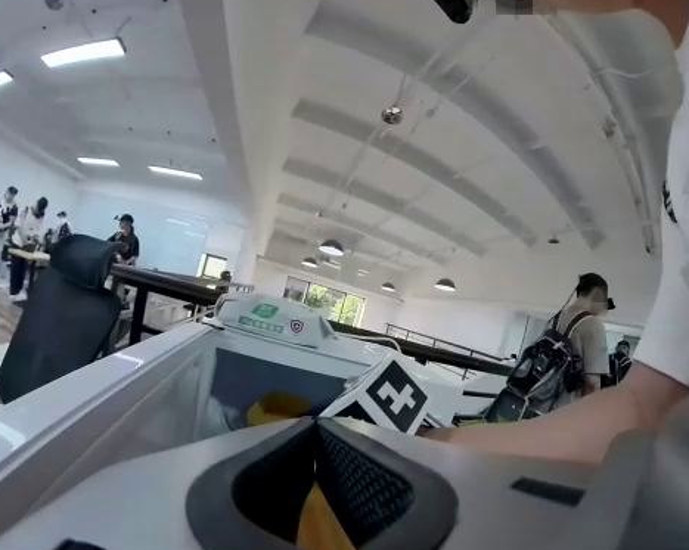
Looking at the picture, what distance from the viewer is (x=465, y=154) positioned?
3.047 m

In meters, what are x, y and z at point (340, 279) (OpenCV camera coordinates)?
(-0.111, 0.111, 5.838)

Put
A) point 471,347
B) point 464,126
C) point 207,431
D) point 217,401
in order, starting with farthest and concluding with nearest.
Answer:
point 471,347
point 464,126
point 217,401
point 207,431

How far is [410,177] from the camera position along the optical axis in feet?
12.855

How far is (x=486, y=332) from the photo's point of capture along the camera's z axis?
5101 millimetres

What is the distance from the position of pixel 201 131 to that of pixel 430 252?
226.45 inches

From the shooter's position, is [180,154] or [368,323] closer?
[180,154]

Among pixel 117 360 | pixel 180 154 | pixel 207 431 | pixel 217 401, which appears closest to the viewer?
pixel 117 360

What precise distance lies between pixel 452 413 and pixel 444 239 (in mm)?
5736

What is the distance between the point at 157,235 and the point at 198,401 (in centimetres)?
541.5

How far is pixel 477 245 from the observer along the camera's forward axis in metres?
5.312

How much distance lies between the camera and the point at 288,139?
3510 millimetres

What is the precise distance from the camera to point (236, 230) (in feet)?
15.643

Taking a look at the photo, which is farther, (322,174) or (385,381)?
(322,174)

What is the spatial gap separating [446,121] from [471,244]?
3.433 metres

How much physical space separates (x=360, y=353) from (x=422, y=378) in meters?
0.119

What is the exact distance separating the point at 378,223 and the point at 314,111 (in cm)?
304.5

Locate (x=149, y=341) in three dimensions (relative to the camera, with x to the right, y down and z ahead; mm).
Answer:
(-173, 55, 148)

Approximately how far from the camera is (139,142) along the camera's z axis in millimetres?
2985

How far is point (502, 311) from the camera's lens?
16.503 ft

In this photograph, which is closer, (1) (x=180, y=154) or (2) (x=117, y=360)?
(2) (x=117, y=360)

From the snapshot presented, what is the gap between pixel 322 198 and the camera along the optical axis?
4.975 metres

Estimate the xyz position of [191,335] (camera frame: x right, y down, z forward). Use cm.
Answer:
(-16.9, 6.3, 20.4)
